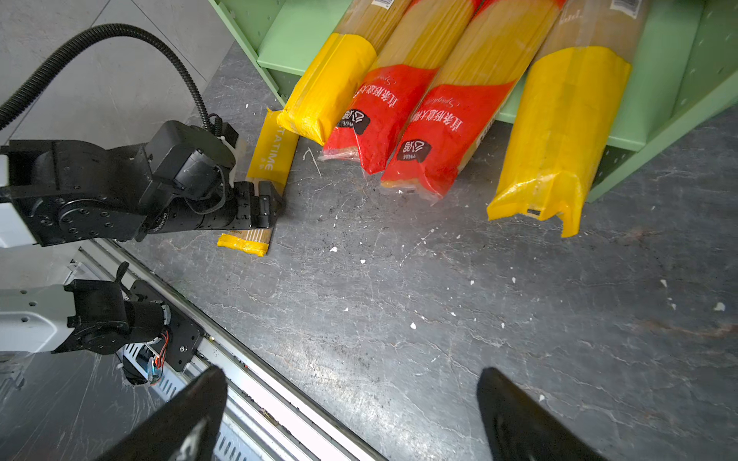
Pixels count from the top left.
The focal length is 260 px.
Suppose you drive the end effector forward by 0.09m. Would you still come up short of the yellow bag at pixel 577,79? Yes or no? Yes
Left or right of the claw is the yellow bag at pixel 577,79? Right, no doubt.
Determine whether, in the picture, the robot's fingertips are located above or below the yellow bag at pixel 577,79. The robot's fingertips appear below the yellow bag at pixel 577,79 in the picture.
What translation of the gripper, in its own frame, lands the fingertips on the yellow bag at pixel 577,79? You'd move 0.190m to the right, 0.097m up and 0.192m forward.
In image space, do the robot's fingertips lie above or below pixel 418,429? The robot's fingertips appear above pixel 418,429 in the image.
